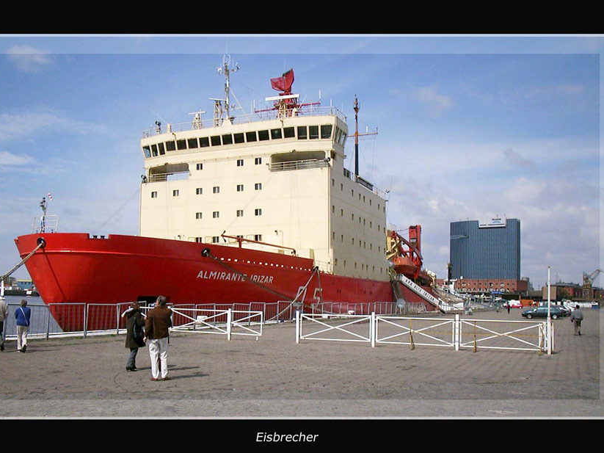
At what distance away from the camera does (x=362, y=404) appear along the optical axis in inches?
266

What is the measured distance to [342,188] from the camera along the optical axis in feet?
95.4

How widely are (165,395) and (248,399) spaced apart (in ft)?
3.70

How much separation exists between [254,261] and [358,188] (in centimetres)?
1129

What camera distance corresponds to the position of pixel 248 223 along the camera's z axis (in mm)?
26881

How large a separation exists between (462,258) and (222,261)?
93.6ft

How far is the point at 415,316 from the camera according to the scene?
36.0 metres

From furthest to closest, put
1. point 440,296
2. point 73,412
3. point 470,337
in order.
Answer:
point 440,296, point 470,337, point 73,412

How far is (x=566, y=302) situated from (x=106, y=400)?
1963 inches

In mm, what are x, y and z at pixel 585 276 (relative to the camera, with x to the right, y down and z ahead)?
(5435, 957, 11463)

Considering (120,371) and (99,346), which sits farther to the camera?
(99,346)

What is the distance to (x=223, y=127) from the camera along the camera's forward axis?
27.5 metres

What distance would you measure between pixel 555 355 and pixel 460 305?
4035 cm

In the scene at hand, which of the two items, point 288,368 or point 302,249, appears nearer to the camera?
point 288,368

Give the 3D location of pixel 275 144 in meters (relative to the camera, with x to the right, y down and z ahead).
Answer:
(-1.23, -3.82, 27.37)

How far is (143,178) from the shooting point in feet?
93.8

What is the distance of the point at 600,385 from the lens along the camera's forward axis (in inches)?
326

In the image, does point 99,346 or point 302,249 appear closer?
point 99,346

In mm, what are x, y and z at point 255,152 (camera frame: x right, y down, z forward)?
(-2146, -3437, 27264)

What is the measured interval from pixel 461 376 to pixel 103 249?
11.5 metres

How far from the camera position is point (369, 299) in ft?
110

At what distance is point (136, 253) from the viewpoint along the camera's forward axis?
17731 millimetres

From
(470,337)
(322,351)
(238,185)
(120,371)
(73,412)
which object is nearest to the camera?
(73,412)
